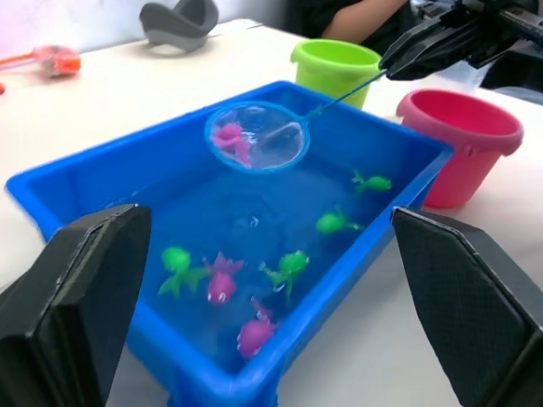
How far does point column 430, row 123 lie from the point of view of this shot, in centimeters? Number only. 31.2
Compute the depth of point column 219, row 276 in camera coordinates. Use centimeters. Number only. 24.2
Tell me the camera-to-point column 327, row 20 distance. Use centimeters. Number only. 89.9
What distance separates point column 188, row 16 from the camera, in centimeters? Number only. 69.9
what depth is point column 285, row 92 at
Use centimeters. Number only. 38.5
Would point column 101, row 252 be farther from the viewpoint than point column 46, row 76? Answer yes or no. No
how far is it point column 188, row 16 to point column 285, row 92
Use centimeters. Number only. 43.6
